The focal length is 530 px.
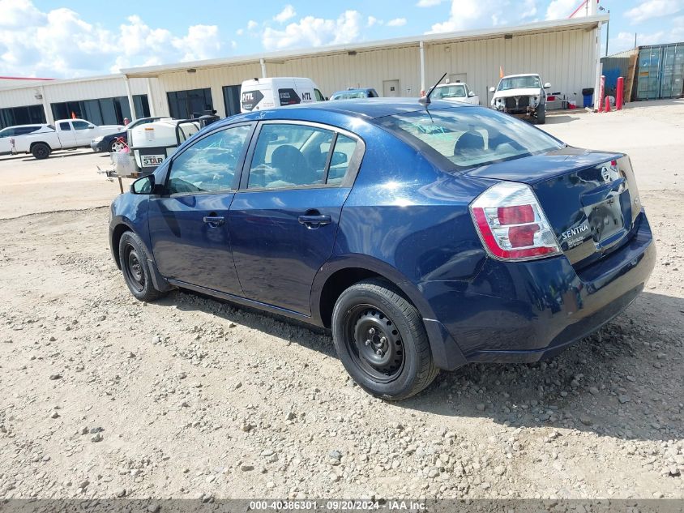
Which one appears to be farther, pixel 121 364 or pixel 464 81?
pixel 464 81

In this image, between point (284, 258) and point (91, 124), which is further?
point (91, 124)

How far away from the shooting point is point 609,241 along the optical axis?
289cm

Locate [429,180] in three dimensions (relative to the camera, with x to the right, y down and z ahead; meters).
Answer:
(0.45, -0.40, 2.79)

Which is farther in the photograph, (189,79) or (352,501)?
(189,79)

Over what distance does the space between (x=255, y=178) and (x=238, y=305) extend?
151cm

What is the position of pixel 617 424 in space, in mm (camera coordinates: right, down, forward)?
(1414, 860, 2735)

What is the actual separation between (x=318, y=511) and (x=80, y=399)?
1926mm

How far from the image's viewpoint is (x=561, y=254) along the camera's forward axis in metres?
2.53

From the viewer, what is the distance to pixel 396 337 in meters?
2.95

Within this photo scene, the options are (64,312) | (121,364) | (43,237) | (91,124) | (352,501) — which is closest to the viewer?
(352,501)

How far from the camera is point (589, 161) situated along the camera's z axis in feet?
9.69

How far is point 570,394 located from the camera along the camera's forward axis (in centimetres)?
302

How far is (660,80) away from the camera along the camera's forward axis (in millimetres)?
31330

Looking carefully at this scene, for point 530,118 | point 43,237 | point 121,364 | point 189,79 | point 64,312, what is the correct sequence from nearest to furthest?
1. point 121,364
2. point 64,312
3. point 43,237
4. point 530,118
5. point 189,79

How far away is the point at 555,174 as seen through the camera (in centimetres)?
269

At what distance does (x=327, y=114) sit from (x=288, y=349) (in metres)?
1.69

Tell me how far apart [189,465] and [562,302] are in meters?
2.02

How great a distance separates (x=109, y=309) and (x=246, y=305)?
178 cm

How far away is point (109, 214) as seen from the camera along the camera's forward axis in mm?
9558

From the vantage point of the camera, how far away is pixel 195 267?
4220 mm

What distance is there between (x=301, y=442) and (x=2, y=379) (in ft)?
7.79

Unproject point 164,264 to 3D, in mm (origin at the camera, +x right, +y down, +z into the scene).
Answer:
(-1524, 69, 4575)
